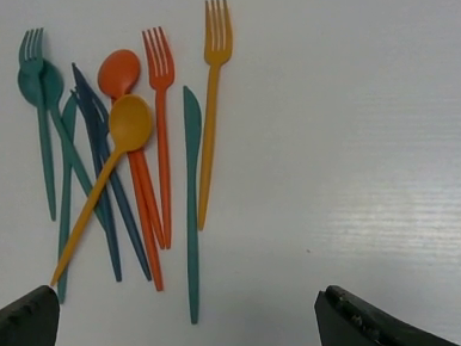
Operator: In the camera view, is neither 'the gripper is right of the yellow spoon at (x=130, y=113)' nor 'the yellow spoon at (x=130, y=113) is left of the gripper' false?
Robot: Yes
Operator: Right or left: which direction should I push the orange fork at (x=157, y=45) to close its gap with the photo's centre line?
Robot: Right
